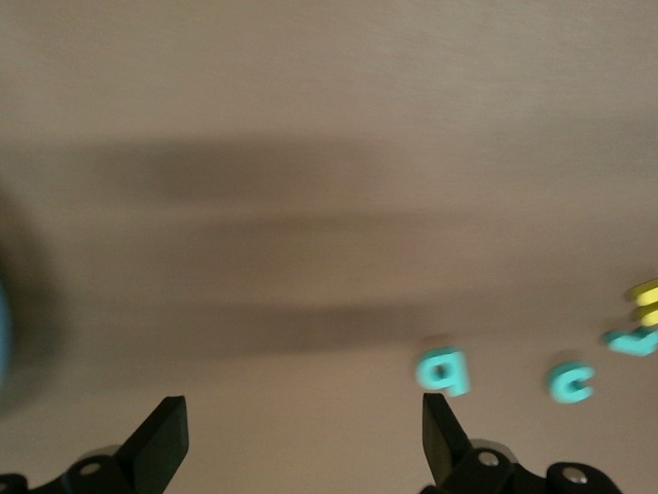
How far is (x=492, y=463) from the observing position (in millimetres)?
101

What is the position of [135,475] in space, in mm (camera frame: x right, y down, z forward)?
(-56, 63, 111)

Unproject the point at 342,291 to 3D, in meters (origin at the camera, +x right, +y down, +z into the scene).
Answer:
(0.006, 0.023, 0.226)

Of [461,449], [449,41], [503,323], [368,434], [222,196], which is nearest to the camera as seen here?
[461,449]

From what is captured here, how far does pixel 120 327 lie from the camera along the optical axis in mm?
233

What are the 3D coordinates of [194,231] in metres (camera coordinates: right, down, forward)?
(-0.074, -0.011, 0.213)

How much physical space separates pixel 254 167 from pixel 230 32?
0.202 feet

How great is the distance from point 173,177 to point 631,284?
25.9 centimetres

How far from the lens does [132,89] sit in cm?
18.9

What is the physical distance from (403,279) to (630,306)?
134 millimetres

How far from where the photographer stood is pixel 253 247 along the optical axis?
21.6 centimetres

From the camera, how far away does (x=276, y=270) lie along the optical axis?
0.221 meters

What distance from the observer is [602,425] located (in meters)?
0.259

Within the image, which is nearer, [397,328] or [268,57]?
[268,57]

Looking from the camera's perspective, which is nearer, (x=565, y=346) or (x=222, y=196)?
(x=222, y=196)

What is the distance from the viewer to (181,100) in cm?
19.0

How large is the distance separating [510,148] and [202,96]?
6.05 inches

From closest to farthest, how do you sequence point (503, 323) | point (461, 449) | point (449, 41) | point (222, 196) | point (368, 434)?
point (461, 449)
point (449, 41)
point (222, 196)
point (503, 323)
point (368, 434)

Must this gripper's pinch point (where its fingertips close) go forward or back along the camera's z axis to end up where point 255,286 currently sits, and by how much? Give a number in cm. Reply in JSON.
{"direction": "forward", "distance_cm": 6.0}

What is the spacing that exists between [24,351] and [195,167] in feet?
0.524

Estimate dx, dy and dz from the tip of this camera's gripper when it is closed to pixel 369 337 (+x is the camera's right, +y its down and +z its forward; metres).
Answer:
(0.032, -0.012, 0.072)

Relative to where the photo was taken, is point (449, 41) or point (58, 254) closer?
point (449, 41)

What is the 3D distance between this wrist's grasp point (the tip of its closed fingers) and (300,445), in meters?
0.121

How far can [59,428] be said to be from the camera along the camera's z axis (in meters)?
0.259

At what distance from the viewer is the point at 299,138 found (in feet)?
0.646

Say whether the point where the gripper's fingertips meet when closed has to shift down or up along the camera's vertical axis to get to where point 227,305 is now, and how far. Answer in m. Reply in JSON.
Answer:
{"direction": "up", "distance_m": 0.032}

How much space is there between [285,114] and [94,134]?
0.314ft
